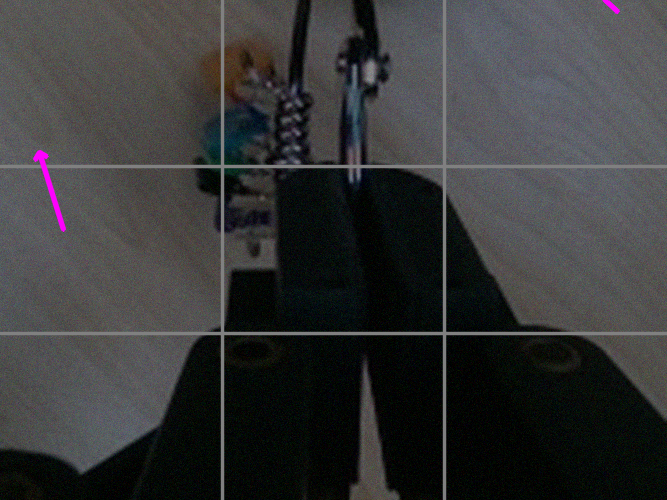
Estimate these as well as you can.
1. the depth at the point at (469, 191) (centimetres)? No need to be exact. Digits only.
30
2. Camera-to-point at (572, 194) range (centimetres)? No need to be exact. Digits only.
31
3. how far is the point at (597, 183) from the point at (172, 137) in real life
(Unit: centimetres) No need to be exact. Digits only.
17
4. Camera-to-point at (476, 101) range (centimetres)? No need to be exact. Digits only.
29
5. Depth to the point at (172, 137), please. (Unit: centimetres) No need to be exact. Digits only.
27
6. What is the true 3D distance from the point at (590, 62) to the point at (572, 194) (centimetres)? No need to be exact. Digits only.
5
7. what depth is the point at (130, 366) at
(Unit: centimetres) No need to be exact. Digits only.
29
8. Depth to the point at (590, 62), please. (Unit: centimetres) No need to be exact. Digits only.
30
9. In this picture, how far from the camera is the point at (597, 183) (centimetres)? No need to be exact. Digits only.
31
